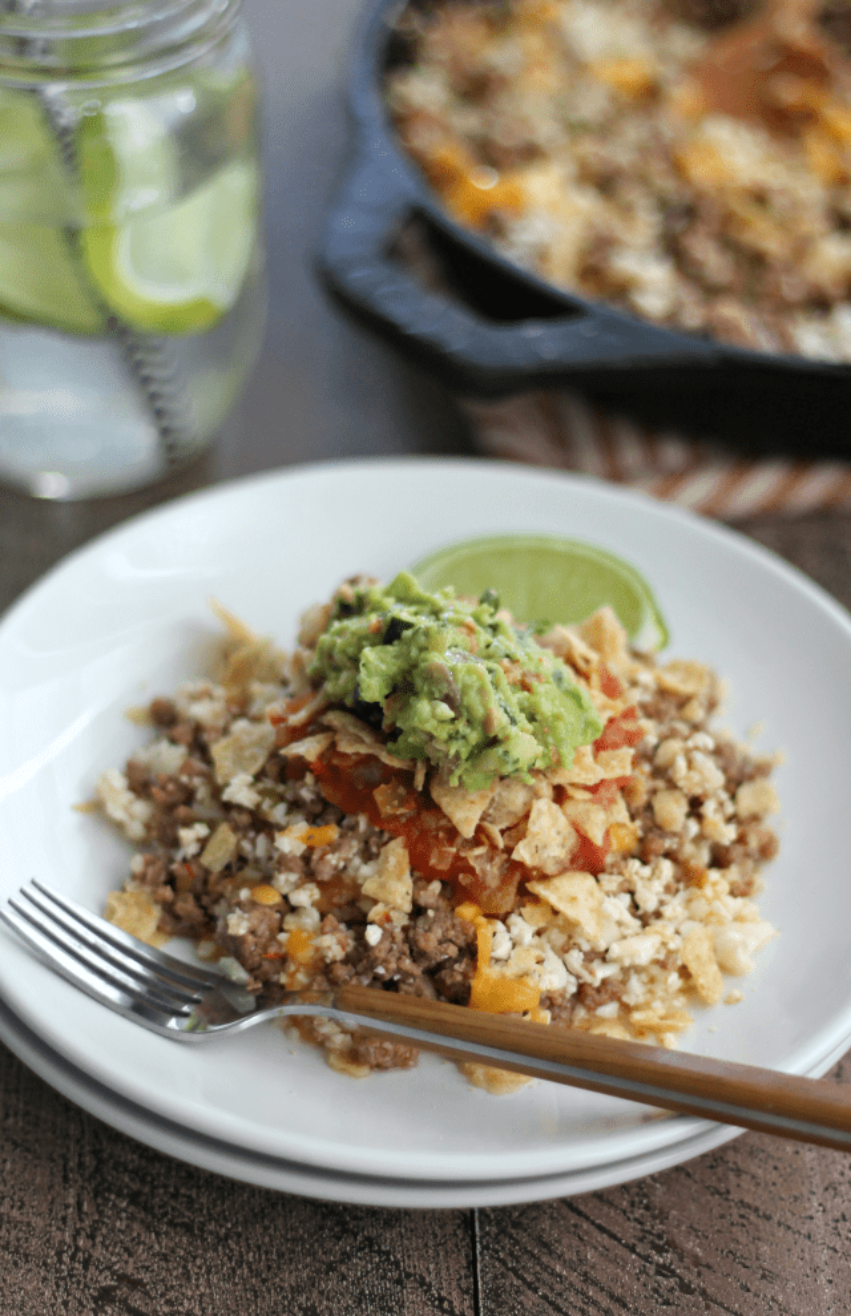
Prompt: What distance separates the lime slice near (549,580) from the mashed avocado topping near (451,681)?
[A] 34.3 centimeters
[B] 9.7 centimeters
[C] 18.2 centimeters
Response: [B]

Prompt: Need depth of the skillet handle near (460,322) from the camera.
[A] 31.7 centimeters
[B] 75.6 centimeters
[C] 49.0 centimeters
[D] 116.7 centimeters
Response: [C]

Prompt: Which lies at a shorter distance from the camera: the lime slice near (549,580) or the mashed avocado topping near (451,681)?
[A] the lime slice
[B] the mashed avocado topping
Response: [B]

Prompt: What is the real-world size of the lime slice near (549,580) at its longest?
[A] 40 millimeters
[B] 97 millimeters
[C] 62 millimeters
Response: [C]

